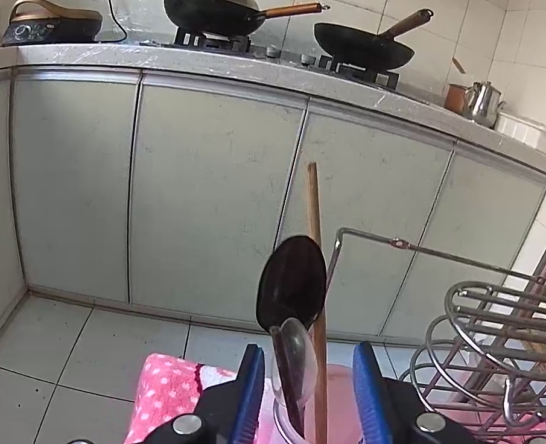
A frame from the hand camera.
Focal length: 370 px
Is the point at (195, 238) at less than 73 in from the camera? Yep
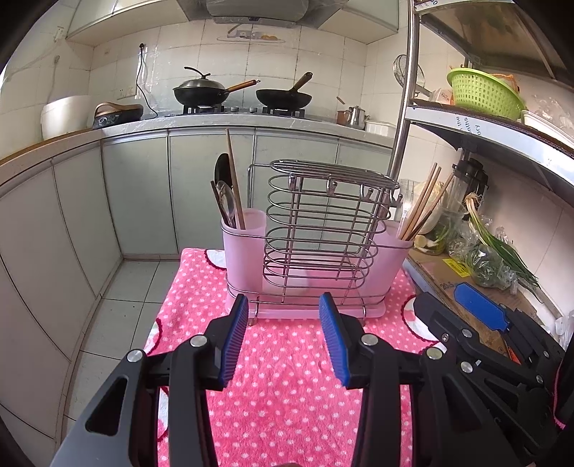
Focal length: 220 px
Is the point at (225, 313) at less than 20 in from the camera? Yep
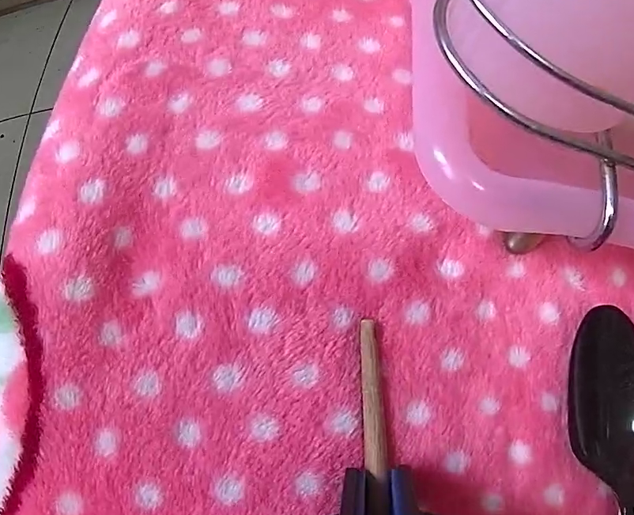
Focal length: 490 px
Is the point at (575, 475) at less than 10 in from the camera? Yep
